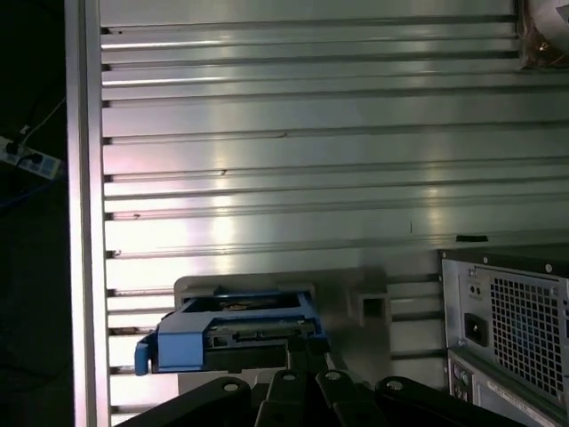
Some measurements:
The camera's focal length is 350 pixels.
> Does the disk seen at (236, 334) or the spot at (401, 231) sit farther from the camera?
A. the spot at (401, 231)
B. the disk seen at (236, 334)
A
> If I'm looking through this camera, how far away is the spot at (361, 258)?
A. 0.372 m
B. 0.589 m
A
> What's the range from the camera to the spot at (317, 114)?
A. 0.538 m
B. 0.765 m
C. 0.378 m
C
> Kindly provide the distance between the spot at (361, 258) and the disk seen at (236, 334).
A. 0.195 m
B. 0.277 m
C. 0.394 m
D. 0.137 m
A
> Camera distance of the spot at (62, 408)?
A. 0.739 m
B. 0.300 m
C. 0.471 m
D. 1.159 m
D
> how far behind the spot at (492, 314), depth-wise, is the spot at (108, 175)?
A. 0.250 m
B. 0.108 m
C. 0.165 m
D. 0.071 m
D
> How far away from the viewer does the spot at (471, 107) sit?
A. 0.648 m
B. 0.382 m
B
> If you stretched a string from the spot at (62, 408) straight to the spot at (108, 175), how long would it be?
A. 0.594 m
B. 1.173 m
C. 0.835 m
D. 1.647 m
B
